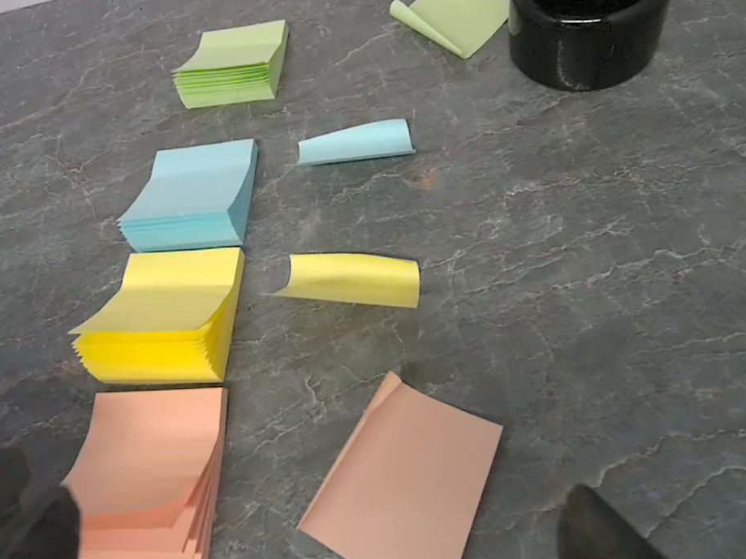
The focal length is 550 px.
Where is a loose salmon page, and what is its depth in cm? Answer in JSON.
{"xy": [407, 491], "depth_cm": 24.4}
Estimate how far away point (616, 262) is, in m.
0.28
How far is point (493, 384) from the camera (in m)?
0.26
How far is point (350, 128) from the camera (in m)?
0.37
